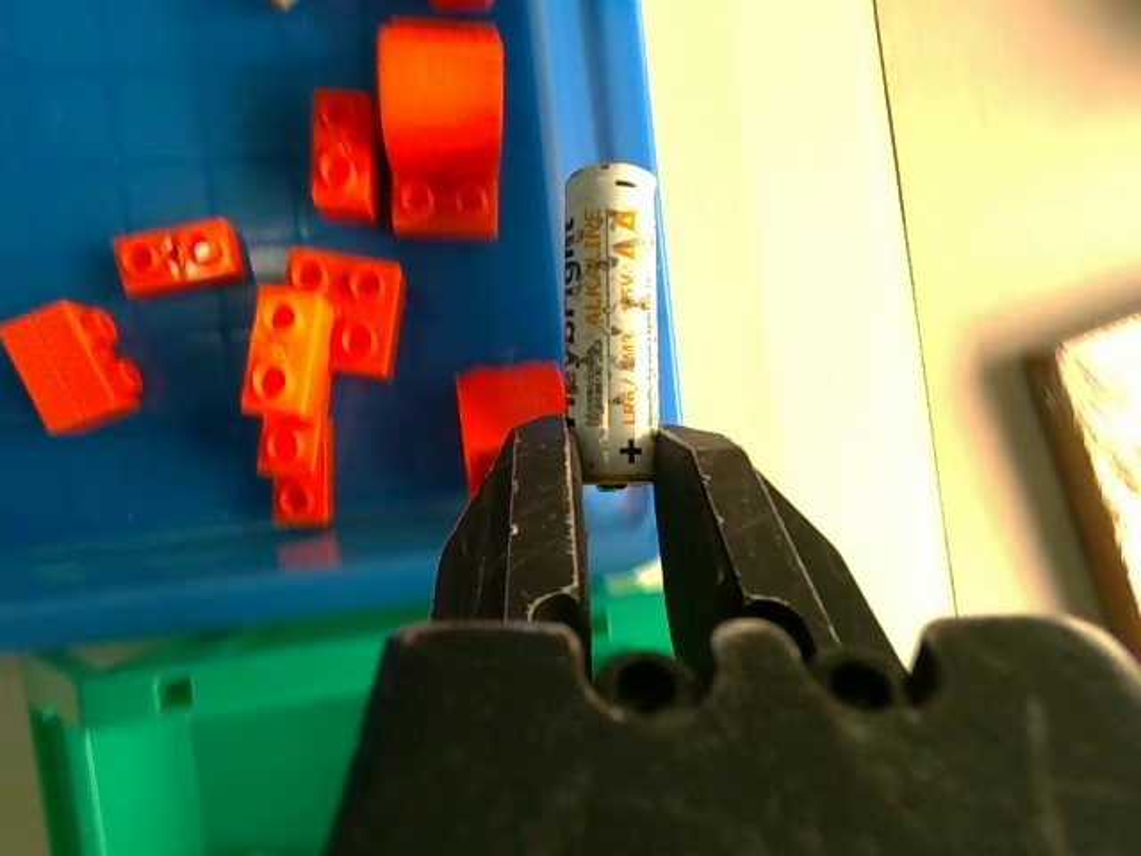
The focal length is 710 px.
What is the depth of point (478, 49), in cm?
17.4
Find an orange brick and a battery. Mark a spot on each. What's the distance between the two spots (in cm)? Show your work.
Orange brick: pixel (287, 370), depth ≈ 17.7 cm
Battery: pixel (612, 222), depth ≈ 10.9 cm
Gap across the image ≈ 7.9 cm
Depth gap = 17.7 - 10.9 = 6.8 cm
Distance = sqrt(gap across the image^2 + depth gap^2) = sqrt(7.9^2 + 6.8^2) = 10.4 cm
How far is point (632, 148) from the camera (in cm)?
18.2
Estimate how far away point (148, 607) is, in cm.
15.6
